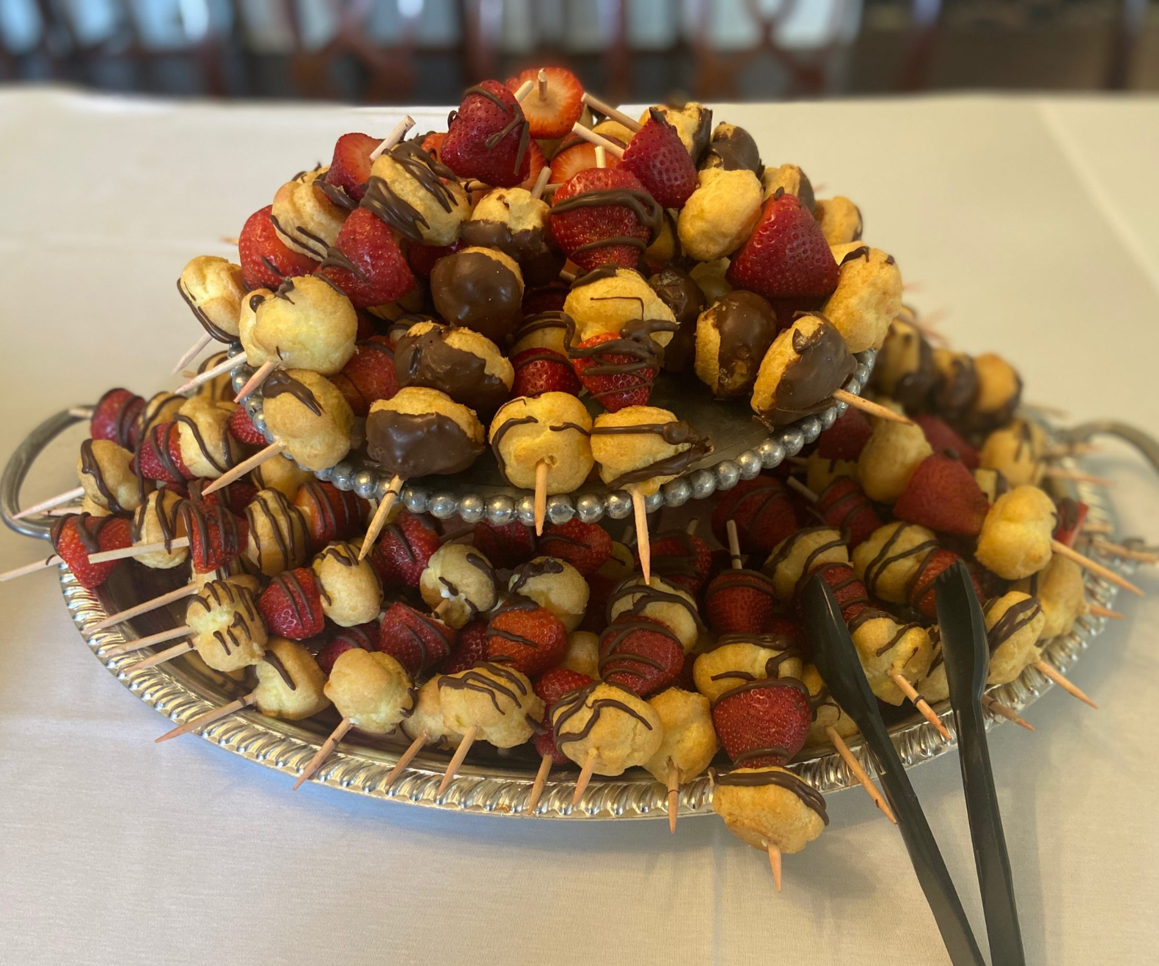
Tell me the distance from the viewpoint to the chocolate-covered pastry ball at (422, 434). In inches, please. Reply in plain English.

The chocolate-covered pastry ball at (422, 434) has a depth from the camera of 17 in.

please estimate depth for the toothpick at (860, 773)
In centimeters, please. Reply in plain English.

The toothpick at (860, 773) has a depth from the camera of 45 cm.

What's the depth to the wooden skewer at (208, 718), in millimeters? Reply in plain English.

The range from the camera to the wooden skewer at (208, 718) is 482 mm.

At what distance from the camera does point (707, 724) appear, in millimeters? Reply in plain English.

The depth of point (707, 724) is 468 mm.

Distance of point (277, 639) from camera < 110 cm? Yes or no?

yes

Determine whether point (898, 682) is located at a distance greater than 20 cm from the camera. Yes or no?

yes

